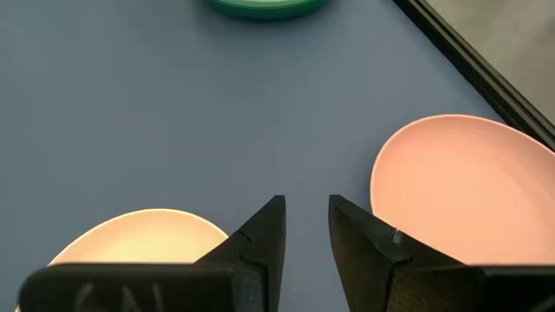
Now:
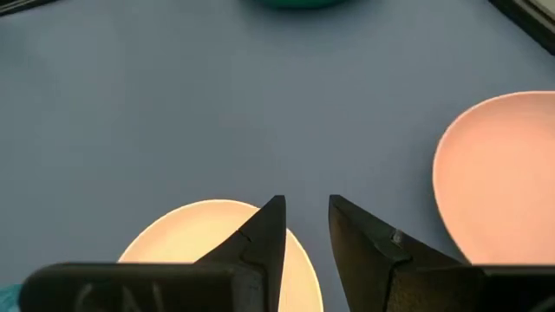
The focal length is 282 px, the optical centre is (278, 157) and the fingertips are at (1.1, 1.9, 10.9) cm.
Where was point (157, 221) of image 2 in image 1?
[94, 227]
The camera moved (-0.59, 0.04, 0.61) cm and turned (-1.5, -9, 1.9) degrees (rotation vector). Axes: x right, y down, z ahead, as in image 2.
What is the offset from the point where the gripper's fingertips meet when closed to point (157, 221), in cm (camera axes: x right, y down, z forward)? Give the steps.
In image 1: (94, 227)
Lens distortion: small
Without the rotation = (94, 227) rotated by (1.5, 9, -1.9) degrees = (155, 219)
Shift in x = 155 - 157 = -2 px, too small to triangulate
Depth ≈ 25.4 cm
Right of the camera = (x - centre x) × depth / focal length = (157 - 278) × 25.4 / 282 = -10.9 cm
Down from the camera = (y - centre y) × depth / focal length = (221 - 157) × 25.4 / 282 = 5.8 cm
From the fingertips = (right, down, depth) - fingertips = (-10.9, 5.8, 25.4) - (1.1, 1.9, 10.9) = (-12.0, 3.9, 14.5) cm
If I closed now, would that point be between the fingertips? no
